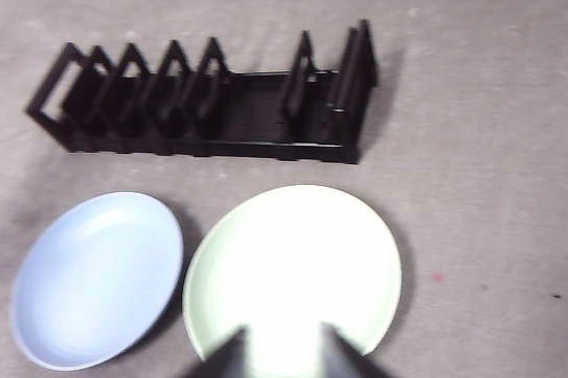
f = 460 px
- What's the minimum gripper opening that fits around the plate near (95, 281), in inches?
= 7.8
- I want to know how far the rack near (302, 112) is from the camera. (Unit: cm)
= 52.1
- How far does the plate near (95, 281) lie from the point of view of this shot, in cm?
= 50.9
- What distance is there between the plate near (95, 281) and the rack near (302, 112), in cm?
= 29.4
